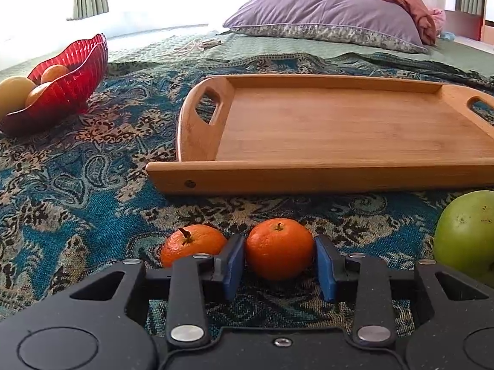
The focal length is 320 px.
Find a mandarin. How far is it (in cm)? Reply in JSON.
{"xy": [279, 248], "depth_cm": 13.5}
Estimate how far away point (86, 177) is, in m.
0.243
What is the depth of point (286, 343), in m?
0.058
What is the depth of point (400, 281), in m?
0.092
